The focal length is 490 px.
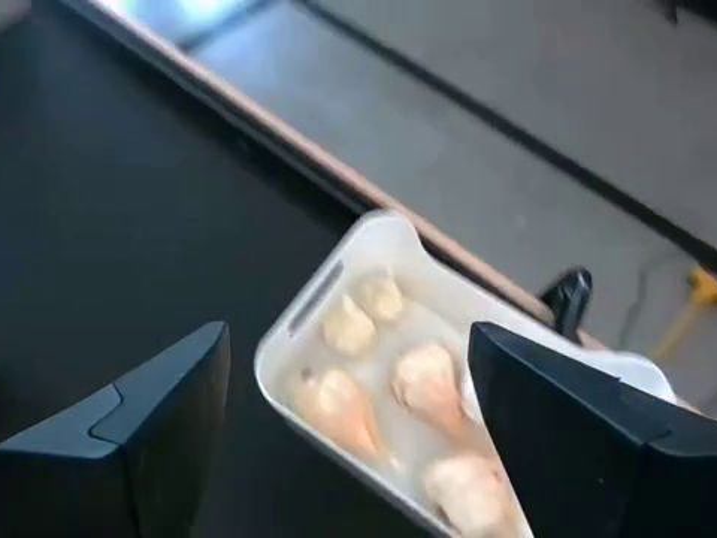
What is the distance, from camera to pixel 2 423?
0.292 m

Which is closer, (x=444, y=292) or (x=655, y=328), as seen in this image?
(x=444, y=292)

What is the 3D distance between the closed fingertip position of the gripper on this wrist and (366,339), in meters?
0.203

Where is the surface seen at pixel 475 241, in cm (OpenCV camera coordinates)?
(32.8, -7.8, 140.9)

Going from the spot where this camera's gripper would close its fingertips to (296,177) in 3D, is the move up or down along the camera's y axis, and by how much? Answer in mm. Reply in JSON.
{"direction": "up", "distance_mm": 95}

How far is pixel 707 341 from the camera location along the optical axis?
1.350 meters

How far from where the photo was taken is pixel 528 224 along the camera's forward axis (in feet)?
4.789

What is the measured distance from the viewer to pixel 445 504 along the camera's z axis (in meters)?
0.282

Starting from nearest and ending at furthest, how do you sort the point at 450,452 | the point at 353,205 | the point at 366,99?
the point at 450,452 < the point at 353,205 < the point at 366,99

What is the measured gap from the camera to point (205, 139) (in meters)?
0.418

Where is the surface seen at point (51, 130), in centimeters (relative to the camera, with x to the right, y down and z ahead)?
(-27.1, -12.2, 40.5)

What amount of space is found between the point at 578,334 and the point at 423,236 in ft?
0.414

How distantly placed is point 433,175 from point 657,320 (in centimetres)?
72.4

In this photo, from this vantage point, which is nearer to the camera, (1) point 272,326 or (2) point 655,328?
(1) point 272,326

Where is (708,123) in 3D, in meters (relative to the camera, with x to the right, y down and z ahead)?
(1.188, -0.496, 1.747)

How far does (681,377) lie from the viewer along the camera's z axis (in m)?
1.292

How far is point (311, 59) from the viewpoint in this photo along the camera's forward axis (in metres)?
1.685

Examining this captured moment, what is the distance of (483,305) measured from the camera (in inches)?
12.15

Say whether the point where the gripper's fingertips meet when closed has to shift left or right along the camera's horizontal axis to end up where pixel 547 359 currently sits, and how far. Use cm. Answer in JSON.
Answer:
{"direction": "right", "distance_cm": 3.3}

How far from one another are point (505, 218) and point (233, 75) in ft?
3.281

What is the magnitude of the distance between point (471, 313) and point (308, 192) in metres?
0.169

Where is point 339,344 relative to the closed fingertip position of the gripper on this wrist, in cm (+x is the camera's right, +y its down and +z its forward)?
(-1.3, 2.9, 19.5)

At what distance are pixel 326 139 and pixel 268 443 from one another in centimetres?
131.5

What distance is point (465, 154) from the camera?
1560mm

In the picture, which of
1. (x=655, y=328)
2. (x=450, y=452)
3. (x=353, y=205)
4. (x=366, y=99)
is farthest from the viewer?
(x=366, y=99)

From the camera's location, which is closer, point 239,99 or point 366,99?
point 239,99

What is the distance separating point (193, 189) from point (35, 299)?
0.146 m
